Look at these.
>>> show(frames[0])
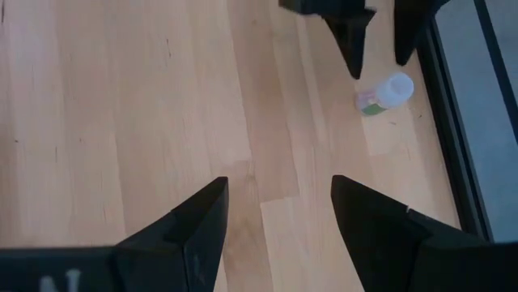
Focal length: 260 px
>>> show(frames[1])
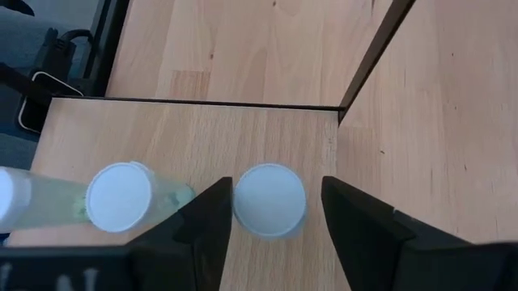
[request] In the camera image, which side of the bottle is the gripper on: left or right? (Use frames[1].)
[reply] Right.
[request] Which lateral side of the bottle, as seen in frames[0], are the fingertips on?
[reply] Left.
